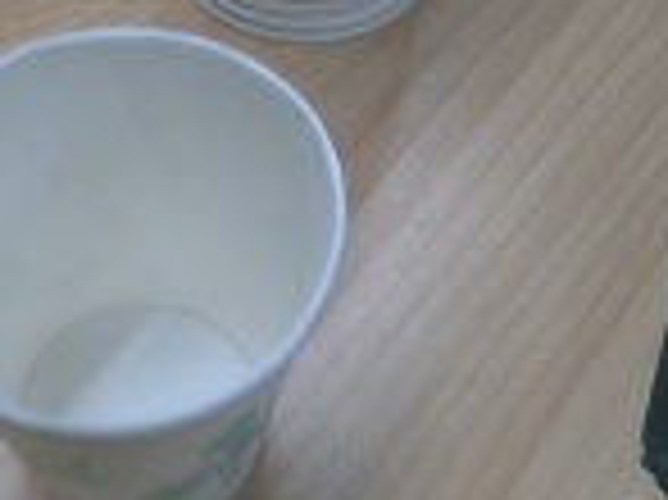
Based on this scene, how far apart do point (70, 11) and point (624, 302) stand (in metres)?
0.17

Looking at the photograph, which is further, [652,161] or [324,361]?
[652,161]

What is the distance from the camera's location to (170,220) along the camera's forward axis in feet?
0.67

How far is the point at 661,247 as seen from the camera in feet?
0.82

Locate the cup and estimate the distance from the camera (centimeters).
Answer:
(120, 275), 21.7 centimeters

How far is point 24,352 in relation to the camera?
0.21 metres

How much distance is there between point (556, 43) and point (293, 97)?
144mm

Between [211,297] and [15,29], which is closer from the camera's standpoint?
[211,297]

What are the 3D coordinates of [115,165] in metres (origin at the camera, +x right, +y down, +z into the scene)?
(-0.043, -0.016, 0.188)

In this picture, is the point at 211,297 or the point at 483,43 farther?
the point at 483,43

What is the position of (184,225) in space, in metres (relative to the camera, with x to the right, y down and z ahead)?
(-0.031, -0.005, 0.203)

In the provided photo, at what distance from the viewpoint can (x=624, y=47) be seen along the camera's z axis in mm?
288

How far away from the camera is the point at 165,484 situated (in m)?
0.17

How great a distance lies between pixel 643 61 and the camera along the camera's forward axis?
28.6 centimetres

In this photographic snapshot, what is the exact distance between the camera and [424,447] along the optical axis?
21.5 centimetres

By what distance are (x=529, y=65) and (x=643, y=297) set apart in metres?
0.07

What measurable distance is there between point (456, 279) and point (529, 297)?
0.02 meters

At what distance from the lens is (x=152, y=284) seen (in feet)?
0.72
